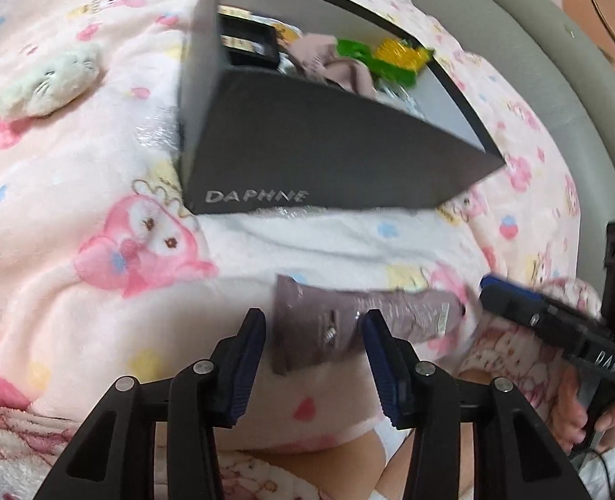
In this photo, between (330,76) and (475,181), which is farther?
(475,181)

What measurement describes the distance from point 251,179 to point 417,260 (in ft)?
0.451

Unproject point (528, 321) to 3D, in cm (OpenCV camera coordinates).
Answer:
(13.4, 4.4, 12.0)

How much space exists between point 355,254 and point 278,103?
119mm

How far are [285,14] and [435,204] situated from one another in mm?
293

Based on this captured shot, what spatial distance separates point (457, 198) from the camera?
30.8 cm

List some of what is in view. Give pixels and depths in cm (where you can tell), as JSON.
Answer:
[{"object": "white plush cat", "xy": [53, 81]}, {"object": "black DAPHNE box", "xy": [313, 152], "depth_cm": 14.7}, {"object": "mauve cream tube", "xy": [354, 318], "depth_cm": 13.3}]

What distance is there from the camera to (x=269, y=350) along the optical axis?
127mm

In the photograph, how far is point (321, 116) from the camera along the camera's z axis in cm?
11.9

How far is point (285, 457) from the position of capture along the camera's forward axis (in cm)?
12.7

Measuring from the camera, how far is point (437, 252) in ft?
0.763

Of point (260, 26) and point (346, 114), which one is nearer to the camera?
point (346, 114)

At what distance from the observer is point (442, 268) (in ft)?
0.692

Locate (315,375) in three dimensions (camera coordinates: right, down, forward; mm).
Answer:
(4, 67, 136)

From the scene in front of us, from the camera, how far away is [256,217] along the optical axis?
190mm

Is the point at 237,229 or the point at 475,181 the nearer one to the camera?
the point at 237,229

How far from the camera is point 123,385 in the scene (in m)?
0.065

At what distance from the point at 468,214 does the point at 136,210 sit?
0.345m
